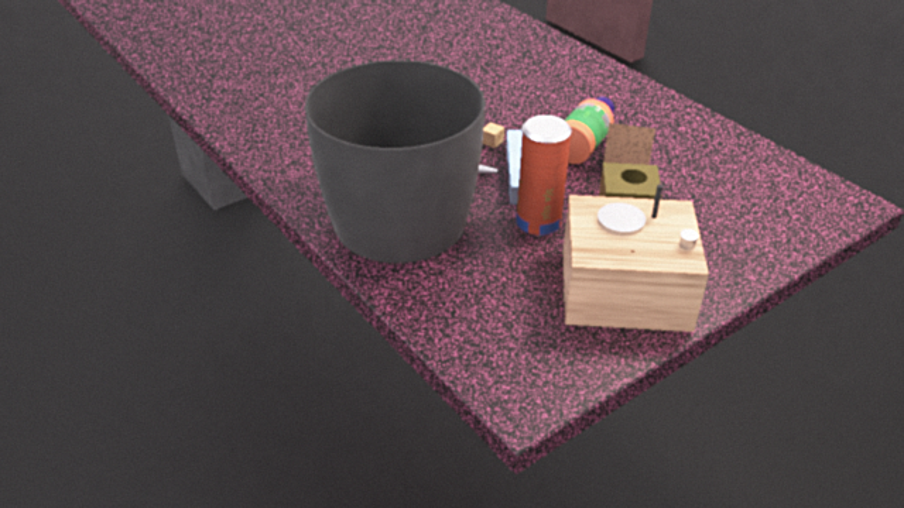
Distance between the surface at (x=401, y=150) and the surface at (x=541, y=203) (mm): 197
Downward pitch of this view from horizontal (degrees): 39
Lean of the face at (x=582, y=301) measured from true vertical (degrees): 0
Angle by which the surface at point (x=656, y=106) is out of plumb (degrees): 90
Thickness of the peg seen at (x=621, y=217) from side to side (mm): 49
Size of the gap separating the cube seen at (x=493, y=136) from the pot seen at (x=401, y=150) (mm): 116
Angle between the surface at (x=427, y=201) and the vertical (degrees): 6
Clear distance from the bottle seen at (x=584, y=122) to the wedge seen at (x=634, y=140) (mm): 10
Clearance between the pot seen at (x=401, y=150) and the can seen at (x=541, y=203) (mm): 42
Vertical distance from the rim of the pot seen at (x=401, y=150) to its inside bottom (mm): 158
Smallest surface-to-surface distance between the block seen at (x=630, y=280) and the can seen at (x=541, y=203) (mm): 28
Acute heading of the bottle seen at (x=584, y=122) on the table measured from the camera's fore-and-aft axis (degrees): 29
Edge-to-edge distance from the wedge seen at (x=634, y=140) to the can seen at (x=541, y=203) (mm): 113
